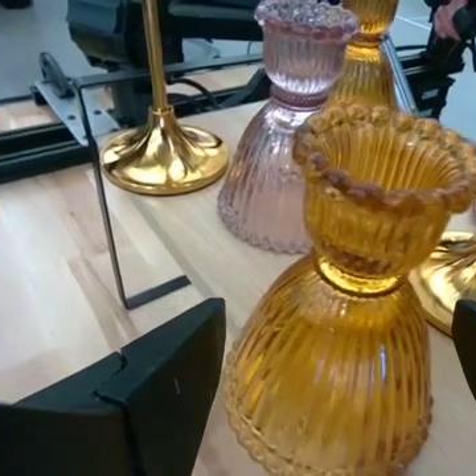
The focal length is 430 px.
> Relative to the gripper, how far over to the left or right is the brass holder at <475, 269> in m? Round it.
right 0.06
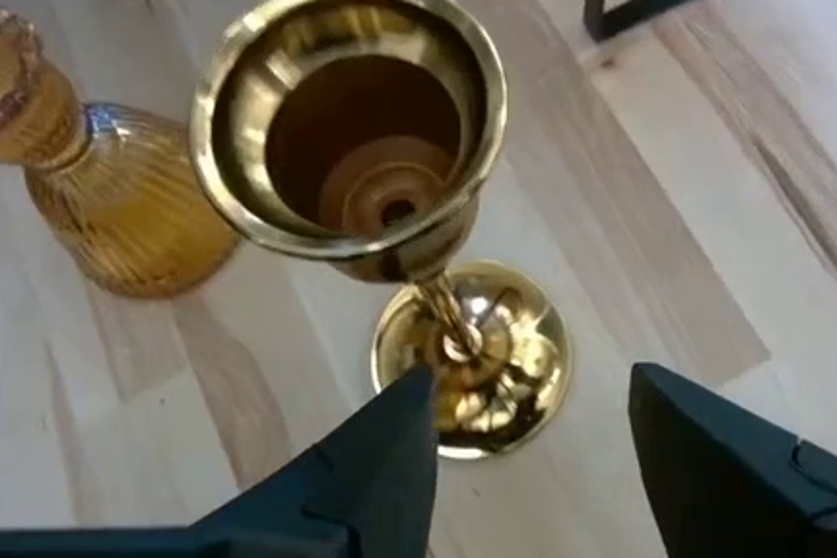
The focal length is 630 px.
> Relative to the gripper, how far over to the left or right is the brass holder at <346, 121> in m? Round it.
left 0.04
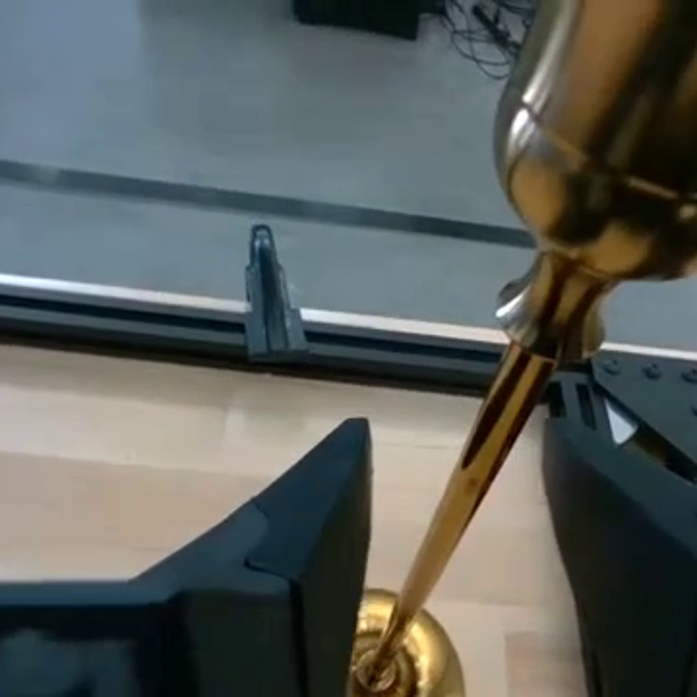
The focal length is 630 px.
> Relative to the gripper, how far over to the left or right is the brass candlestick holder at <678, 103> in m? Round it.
right 0.01
